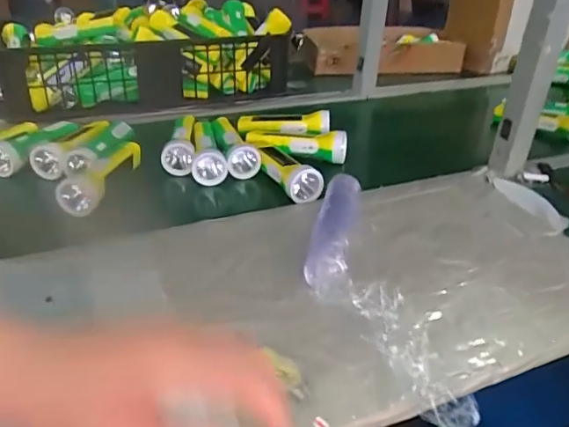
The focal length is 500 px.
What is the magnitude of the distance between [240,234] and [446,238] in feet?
0.853

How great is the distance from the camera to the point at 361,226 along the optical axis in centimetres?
59.4

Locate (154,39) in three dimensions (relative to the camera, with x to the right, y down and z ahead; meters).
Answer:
(-0.246, -0.330, 0.945)

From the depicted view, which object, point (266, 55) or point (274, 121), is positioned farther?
point (266, 55)

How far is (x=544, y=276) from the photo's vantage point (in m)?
0.574

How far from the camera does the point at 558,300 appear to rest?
542mm

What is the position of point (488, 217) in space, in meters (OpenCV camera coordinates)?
(0.283, 0.006, 0.693)

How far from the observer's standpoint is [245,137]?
0.823 meters

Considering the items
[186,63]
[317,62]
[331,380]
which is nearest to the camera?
[331,380]

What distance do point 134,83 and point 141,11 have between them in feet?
0.656

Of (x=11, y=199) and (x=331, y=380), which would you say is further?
(x=11, y=199)

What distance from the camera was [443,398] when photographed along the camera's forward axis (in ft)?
1.409

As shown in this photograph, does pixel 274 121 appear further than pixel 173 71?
No

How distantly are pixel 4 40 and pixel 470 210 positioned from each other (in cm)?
101.1

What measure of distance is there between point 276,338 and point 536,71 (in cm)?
55.6

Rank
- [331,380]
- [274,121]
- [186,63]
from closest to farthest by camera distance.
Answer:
[331,380]
[274,121]
[186,63]

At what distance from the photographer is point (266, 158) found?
774 millimetres

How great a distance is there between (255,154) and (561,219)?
445 millimetres

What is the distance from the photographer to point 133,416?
0.804 ft

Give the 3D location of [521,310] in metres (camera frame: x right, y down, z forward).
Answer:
(0.251, 0.103, 0.530)

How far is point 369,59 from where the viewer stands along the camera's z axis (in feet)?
3.605

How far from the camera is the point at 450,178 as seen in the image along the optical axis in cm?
78.7

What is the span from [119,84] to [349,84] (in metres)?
0.539
